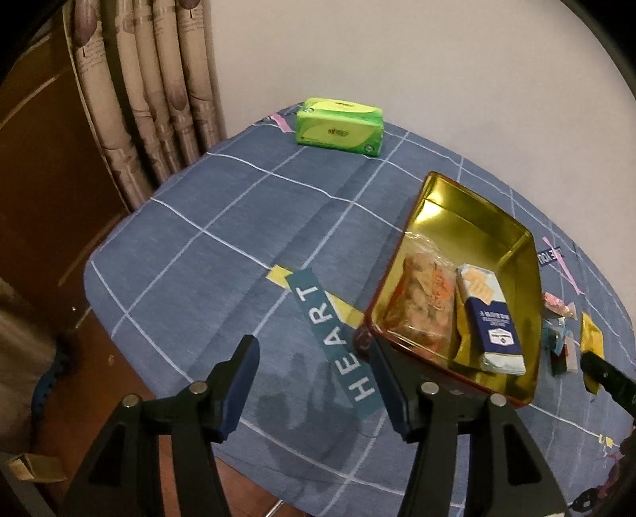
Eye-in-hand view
Operator: Is the green tissue pack @ (340, 125) less than 20 in from the camera?
1: No 2: Yes
Robot: 2
Operator: Check whether the distance from the camera to the tin @ (473, 222) is below 30 in.
1: No 2: Yes
Robot: 2
Operator: farther from camera: the spot at pixel (148, 306) or the blue-and-white cracker pack @ (490, 322)?
1: the spot at pixel (148, 306) 2: the blue-and-white cracker pack @ (490, 322)
Robot: 1
Operator: How far does the spot at pixel (508, 266) lie from the point of view of this shot?
1: 10.0 in 2: 44.0 in 3: 21.0 in
Robot: 1
Operator: Which sits further from the lens, the spot at pixel (154, 126) or the spot at pixel (316, 73)?
1: the spot at pixel (316, 73) 2: the spot at pixel (154, 126)
Robot: 2
Operator: How far from the camera would you say the spot at pixel (245, 284) is?
1: 54.8 in 2: 8.6 in 3: 16.0 in 4: 29.6 in
Robot: 2
Operator: Quick one: the spot at pixel (315, 417) nearer the lens than the spot at pixel (274, 210)?
1: No 2: Yes
Robot: 2
